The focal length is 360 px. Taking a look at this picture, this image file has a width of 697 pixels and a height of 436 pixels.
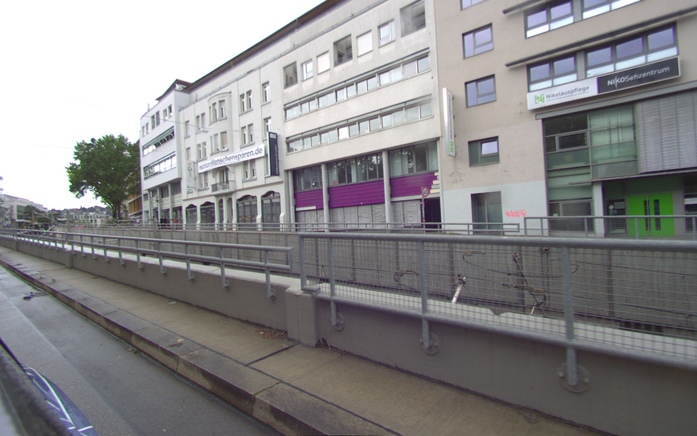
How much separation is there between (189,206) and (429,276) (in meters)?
41.4

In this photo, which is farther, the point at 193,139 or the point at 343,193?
the point at 193,139

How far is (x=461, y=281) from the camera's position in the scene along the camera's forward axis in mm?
10990

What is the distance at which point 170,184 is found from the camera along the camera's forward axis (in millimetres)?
51453

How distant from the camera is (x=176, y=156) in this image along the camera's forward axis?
4750 cm

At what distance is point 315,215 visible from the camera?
108 ft

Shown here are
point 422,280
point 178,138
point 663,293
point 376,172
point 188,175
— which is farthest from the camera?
point 178,138

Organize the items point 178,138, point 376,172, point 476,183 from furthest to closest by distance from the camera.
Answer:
point 178,138 > point 376,172 > point 476,183

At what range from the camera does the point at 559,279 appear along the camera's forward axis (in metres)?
9.26

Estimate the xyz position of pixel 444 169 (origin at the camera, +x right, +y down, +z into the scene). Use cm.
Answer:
(661, -298, 2356)

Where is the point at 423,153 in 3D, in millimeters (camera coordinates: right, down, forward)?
(6540, -4947, 29343)

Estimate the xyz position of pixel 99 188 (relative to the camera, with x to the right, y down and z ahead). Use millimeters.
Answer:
(-45911, -5240, 68191)

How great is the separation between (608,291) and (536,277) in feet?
5.09

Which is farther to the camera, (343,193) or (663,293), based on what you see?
(343,193)

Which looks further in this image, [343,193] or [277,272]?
[343,193]

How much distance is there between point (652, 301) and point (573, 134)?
46.0 feet

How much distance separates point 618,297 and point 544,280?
157cm

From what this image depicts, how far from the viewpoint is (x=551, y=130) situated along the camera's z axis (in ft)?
66.2

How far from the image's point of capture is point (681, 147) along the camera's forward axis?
16.6 m

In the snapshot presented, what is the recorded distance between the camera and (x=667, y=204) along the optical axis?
18083mm

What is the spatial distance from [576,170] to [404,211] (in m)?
11.0

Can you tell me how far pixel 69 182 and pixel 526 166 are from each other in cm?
7494

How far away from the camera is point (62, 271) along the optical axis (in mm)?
9901
